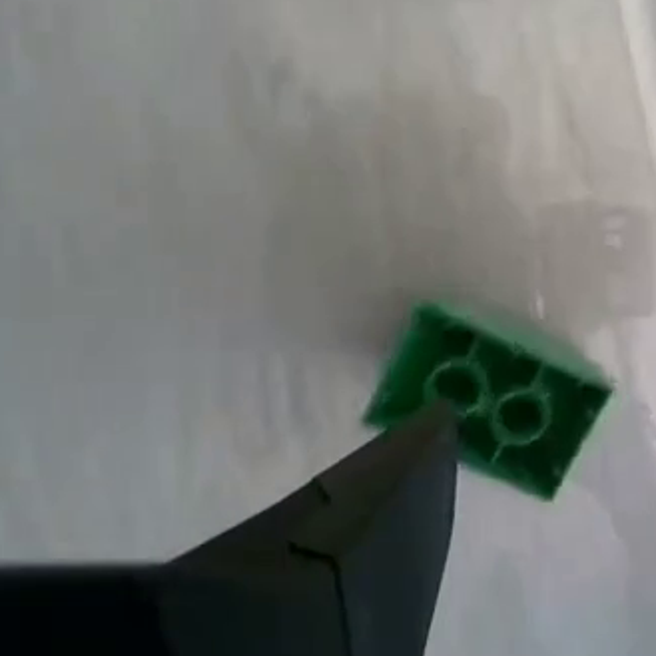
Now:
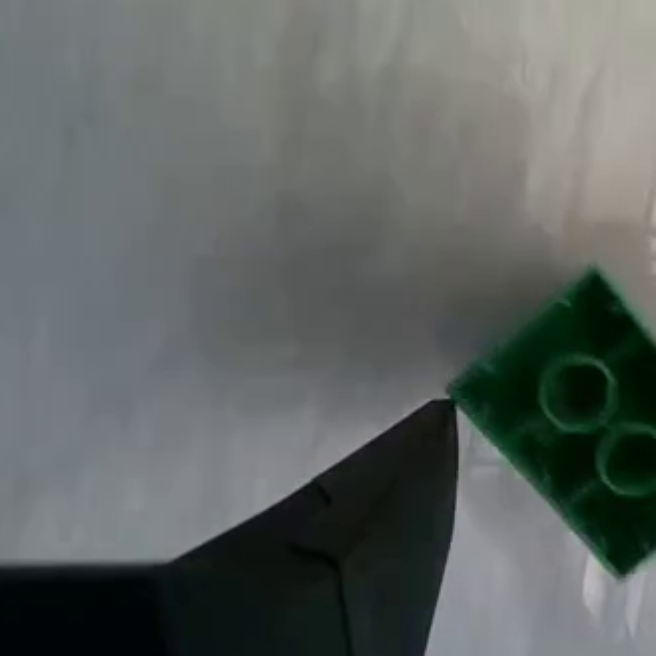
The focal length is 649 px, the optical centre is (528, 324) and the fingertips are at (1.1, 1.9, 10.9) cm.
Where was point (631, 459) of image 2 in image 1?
[521, 417]
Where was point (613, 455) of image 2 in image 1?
[503, 421]
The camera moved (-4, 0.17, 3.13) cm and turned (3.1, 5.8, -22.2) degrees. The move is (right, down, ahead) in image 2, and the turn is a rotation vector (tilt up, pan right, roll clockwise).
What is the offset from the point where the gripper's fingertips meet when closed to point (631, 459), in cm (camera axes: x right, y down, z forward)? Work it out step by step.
In image 1: (521, 417)
Lens distortion: small
With the camera's turn undone = (521, 417) rotated by (-3.1, -5.8, 22.2) degrees = (414, 431)
Parallax in x = 414 − 631 = -217 px
Pixels from centre = 414 − 528 = -114 px
Depth = (focal length × move right − pixels from centre × move ahead) ÷ parallax = (649 × (-4) − (-114) × 3.13) ÷ (-217) = (-2596 − (-356.82)) ÷ (-217) = -2239.18 ÷ (-217) = 10.3 cm
Right of the camera = (x − centre x) × depth ÷ focal length = (631 − 528) × 10.3 ÷ 649 = 1.6 cm
Down from the camera = (y − centre y) × depth ÷ focal length = (459 − 324) × 10.3 ÷ 649 = 2.1 cm
From the fingertips = (right, down, depth) − fingertips = (1.6, 2.1, 10.3) − (1.1, 1.9, 10.9) = (0.5, 0.2, -0.6) cm
If I closed now, would that point be between the fingertips? yes
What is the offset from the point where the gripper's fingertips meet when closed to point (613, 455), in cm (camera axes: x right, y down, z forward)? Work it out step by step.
In image 1: (503, 421)
Lens distortion: small
With the camera's turn undone = (503, 421) rotated by (-3.1, -5.8, 22.2) degrees = (395, 428)
Parallax in x = 395 − 613 = -218 px
Pixels from centre = 395 − 528 = -133 px
Depth = (focal length × move right − pixels from centre × move ahead) ÷ parallax = (649 × (-4) − (-133) × 3.13) ÷ (-218) = (-2596 − (-416.29)) ÷ (-218) = -2179.71 ÷ (-218) = 10.0 cm
Right of the camera = (x − centre x) × depth ÷ focal length = (613 − 528) × 10.0 ÷ 649 = 1.3 cm
Down from the camera = (y − centre y) × depth ÷ focal length = (455 − 324) × 10.0 ÷ 649 = 2.0 cm
From the fingertips = (right, down, depth) − fingertips = (1.3, 2.0, 10.0) − (1.1, 1.9, 10.9) = (0.2, 0.1, -0.9) cm
If I closed now, would that point be between the fingertips? yes
